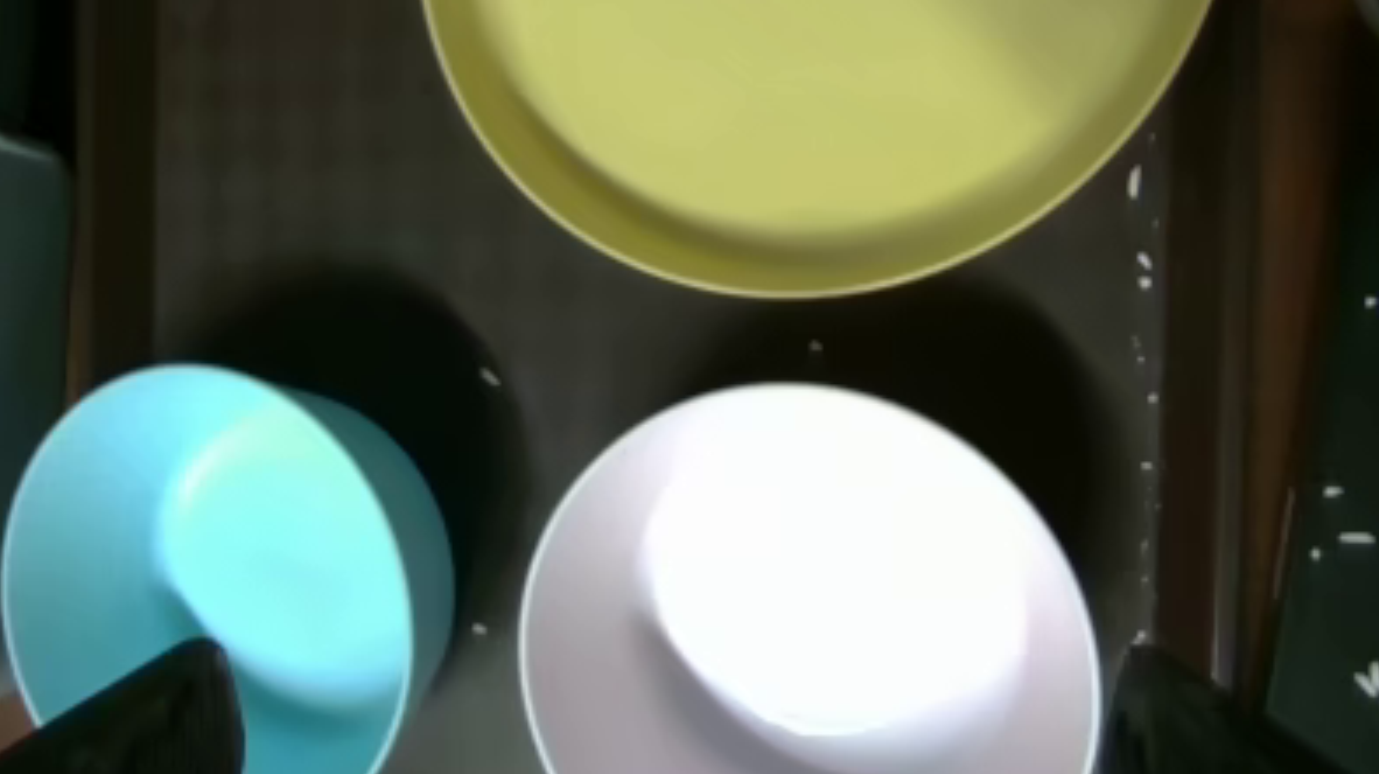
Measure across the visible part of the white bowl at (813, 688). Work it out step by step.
True size ≈ 12.1 cm
Edges: (523, 672), (1097, 672)
Apparent size = 1097 − 523 = 574 px
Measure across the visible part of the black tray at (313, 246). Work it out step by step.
True size ≈ 30.6 cm
Edges: (79, 299), (1233, 325)
Apparent size = √((1233 − 79)² + (325 − 299)²) = 1154 px
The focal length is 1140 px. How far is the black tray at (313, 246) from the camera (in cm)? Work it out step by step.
Distance from the camera = focal length × true size ÷ apparent size = 1140 × 30.6 ÷ 1154 = 30.2 cm
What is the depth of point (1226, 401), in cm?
24.9
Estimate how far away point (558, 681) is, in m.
0.258
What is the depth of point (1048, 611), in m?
0.235
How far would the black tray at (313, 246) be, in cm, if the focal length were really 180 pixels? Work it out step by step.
Distance from the camera = focal length × true size ÷ apparent size = 180 × 30.6 ÷ 1154 = 4.8 cm
